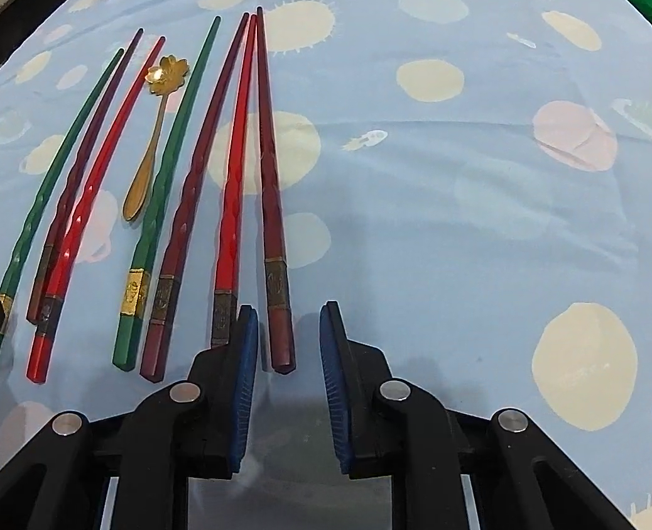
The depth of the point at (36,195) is 6.9 inches.
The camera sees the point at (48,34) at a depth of 11.4 inches.
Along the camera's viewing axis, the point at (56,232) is 6.2 inches out.
